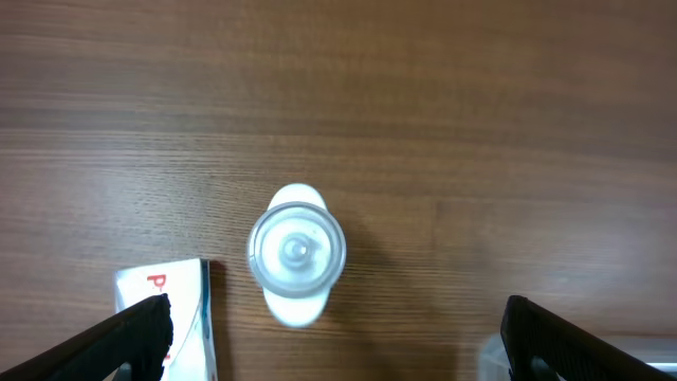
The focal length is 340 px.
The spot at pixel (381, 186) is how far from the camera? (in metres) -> ~0.255 metres
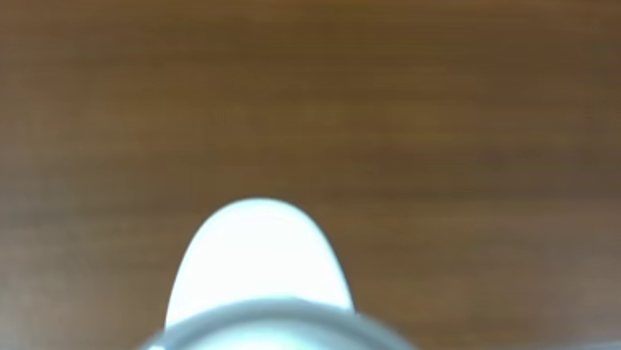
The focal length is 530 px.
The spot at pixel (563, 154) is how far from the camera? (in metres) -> ~0.462 metres
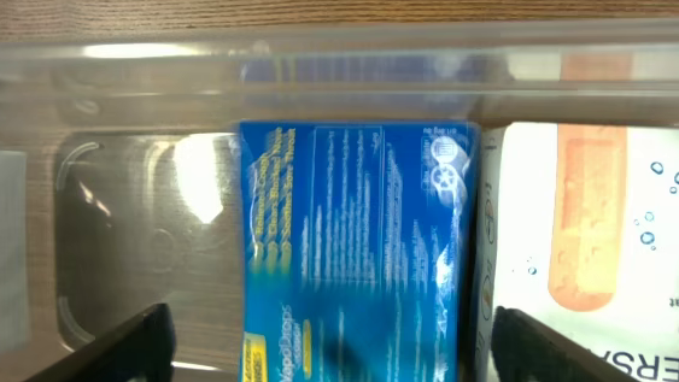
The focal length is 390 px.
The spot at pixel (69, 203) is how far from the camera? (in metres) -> ~0.192 metres
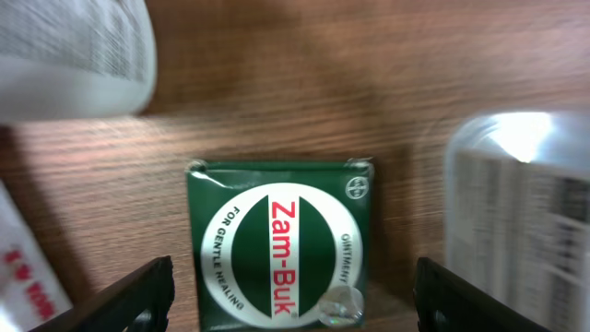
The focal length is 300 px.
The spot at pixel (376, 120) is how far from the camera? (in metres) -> ~0.123 metres
